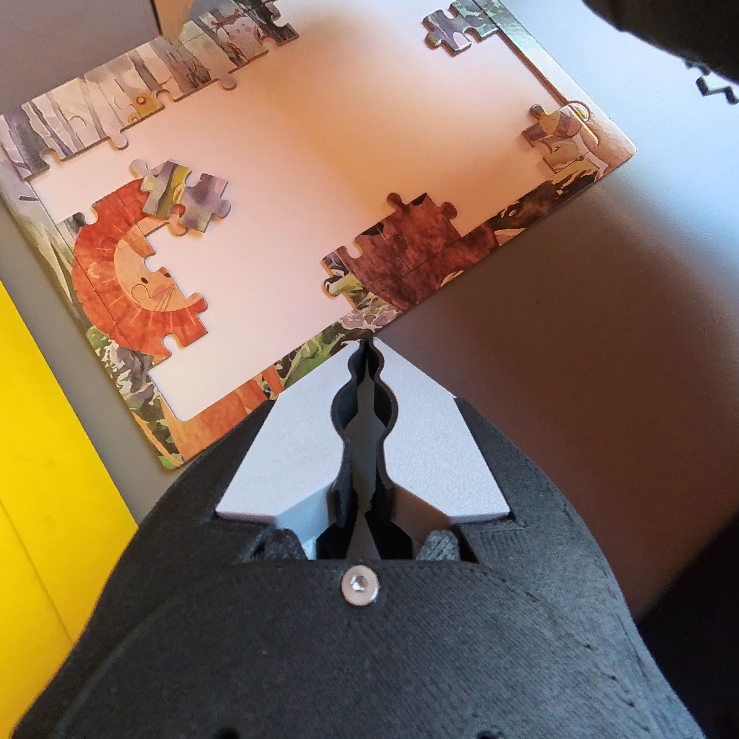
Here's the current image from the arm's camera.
(1) From where the camera is, is the puzzle board seen at (320, 132) the more distant one compared to pixel (217, 502)? Return a boolean.
Solution: true
(2) Which one is farther, camera-wise: pixel (633, 72) or the grey table seen at (599, 320)?
Solution: pixel (633, 72)
(3) I'd like the distance from the camera to pixel (157, 97). No need to be exact.
Solution: 0.17 m
(4) What's the depth to pixel (513, 420)? No need to be exact.
Solution: 0.15 m
